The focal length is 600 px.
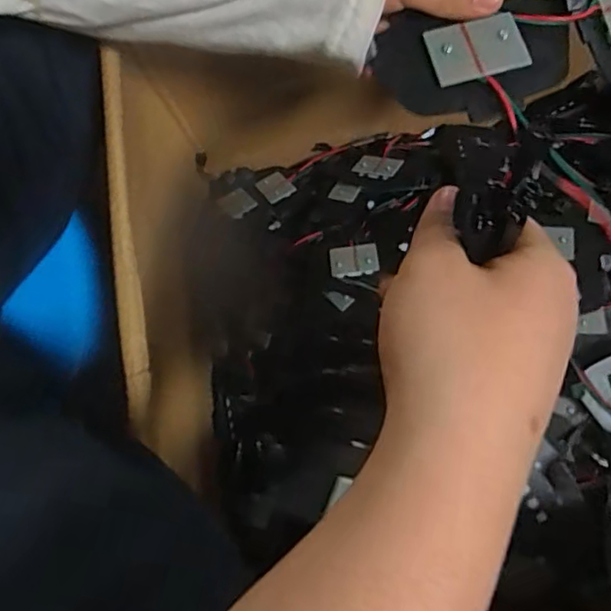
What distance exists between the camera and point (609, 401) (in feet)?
1.63

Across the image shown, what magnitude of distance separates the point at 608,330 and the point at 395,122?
11.72 inches

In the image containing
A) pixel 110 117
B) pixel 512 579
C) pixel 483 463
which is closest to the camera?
pixel 483 463

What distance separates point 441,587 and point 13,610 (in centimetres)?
15.8

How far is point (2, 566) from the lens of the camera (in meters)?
0.25

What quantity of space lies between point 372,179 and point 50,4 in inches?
15.36

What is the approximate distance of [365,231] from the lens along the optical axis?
0.62 meters

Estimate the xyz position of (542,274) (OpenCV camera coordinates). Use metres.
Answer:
(0.078, -0.011, 0.195)

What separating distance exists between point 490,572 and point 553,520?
35.6 cm

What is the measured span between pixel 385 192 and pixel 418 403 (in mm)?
472

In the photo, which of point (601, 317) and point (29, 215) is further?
point (601, 317)

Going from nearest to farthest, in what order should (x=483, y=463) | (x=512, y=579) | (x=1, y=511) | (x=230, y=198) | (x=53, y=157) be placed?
(x=483, y=463) → (x=1, y=511) → (x=53, y=157) → (x=512, y=579) → (x=230, y=198)

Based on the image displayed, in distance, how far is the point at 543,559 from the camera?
0.48m

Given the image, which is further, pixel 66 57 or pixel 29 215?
pixel 29 215

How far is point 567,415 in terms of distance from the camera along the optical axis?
50.8 cm

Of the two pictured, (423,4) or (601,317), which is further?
(601,317)

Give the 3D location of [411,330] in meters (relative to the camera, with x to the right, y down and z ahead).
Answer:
(0.033, 0.006, 0.188)

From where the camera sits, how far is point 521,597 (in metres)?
0.48

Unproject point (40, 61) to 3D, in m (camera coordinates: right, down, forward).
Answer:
(-0.166, -0.154, 0.363)

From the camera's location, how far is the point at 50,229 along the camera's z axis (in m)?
0.43

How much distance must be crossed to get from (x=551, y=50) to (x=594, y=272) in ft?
0.98

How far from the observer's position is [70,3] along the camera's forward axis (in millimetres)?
280

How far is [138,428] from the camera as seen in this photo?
331 millimetres
